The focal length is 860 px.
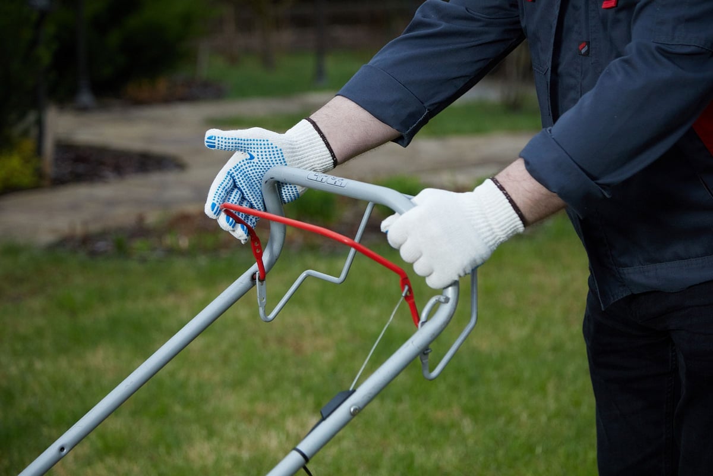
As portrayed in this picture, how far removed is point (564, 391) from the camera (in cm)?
339

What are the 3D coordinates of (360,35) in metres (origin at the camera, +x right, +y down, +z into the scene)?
(0.10, -5.37, 22.86)

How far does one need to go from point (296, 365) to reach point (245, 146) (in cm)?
207

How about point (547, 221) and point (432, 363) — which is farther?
point (547, 221)

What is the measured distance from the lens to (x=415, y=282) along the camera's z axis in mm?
4590

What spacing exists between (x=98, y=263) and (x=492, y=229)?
3705 mm

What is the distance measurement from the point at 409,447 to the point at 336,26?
853 inches

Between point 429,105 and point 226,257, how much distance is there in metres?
3.22

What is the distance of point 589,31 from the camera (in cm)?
157

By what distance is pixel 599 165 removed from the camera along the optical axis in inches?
56.0

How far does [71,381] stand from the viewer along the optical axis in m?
3.44

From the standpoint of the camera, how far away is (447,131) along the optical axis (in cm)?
890

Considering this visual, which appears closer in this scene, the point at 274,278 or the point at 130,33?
the point at 274,278

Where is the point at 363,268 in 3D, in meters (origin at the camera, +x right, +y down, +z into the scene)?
(0.04, 0.17, 4.79)

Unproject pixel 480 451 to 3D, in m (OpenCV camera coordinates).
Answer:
(0.42, 0.73, 2.95)

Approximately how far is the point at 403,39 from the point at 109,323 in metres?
2.56

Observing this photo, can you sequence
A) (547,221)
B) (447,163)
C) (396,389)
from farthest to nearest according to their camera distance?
(447,163)
(547,221)
(396,389)

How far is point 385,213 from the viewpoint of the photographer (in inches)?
223

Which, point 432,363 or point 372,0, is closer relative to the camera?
point 432,363

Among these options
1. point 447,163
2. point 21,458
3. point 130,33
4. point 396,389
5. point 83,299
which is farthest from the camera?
point 130,33

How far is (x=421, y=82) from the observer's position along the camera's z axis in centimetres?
185

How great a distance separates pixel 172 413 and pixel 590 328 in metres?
1.82

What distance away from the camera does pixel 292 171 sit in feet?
5.32
